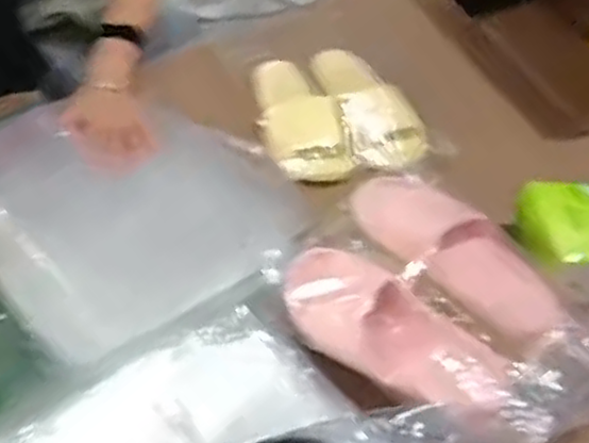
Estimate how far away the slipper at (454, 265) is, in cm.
90.5
